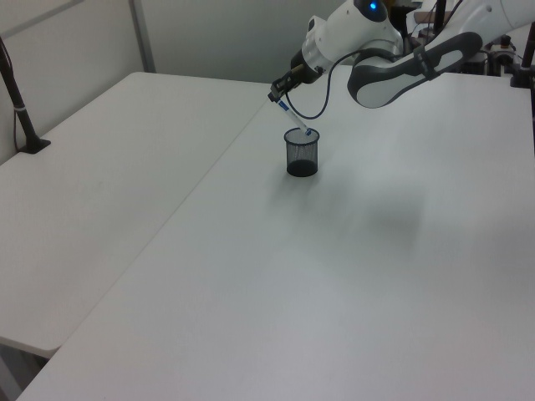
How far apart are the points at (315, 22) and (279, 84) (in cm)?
15.4
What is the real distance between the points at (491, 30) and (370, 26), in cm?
21.4
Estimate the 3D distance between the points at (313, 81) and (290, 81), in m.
0.051
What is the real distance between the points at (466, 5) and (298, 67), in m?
0.364
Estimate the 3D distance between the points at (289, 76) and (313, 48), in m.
0.105
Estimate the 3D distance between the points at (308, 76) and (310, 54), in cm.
6.1
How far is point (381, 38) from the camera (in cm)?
101.6
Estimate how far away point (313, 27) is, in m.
1.100
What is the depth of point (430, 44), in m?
0.926
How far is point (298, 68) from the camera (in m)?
1.120
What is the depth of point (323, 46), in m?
1.042
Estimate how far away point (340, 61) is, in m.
1.068
